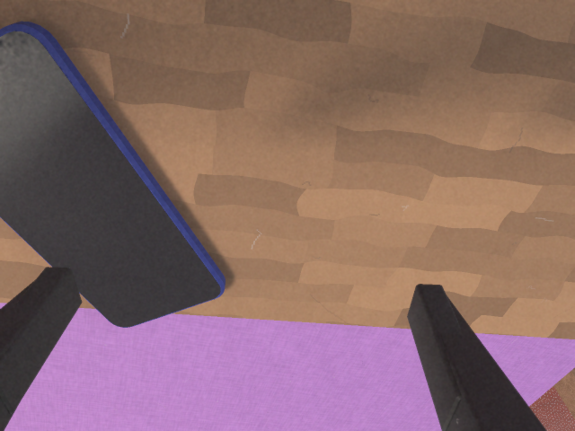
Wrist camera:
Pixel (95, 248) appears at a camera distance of 19.6 centimeters.
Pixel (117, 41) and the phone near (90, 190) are 6.5 centimeters apart.
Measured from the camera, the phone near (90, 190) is 17.7 centimeters away.
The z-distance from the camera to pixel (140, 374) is 27.2 centimeters.
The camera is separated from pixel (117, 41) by 15.0 centimeters.
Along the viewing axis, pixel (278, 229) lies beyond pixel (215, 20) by 5.7 centimeters.
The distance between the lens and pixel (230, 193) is 19.1 centimeters.
